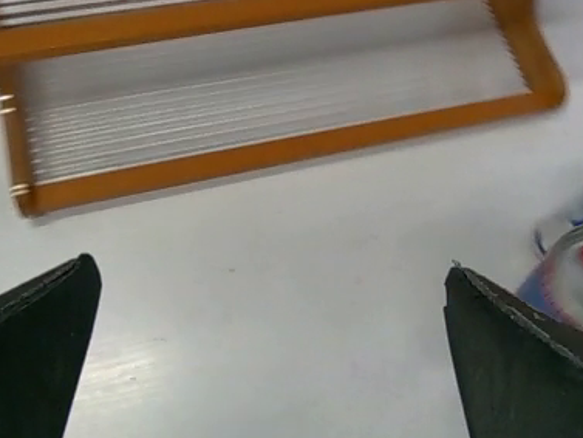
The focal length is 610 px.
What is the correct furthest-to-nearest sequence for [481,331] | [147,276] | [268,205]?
[268,205] > [147,276] > [481,331]

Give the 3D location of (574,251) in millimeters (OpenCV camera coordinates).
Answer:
(113, 13, 241)

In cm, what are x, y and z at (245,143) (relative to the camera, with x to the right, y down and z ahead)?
(-4.1, -6.7, 53.0)

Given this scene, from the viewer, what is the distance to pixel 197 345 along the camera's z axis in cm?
46.7

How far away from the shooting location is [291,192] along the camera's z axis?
1.714 ft

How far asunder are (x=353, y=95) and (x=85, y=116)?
24.1 cm

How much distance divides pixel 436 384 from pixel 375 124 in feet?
0.736

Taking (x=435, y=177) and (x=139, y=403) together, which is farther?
(x=435, y=177)

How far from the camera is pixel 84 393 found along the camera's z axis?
444 mm

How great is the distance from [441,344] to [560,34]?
365mm

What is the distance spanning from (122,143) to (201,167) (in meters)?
0.076

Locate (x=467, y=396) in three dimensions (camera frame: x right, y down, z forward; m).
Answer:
(0.038, 0.038, 0.131)

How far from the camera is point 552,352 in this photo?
0.297ft

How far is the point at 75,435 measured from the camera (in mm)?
434

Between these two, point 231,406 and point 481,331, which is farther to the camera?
point 231,406

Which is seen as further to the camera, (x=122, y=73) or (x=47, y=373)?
(x=122, y=73)

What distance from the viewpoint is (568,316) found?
23.4 centimetres

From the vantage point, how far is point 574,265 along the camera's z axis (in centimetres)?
23.9

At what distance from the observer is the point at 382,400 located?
0.472 m

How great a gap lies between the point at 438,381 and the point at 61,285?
408 millimetres

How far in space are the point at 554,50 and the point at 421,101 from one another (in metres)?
0.169

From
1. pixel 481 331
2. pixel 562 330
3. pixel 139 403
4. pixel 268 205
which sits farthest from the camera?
pixel 268 205

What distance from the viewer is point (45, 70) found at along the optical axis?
1.738 feet
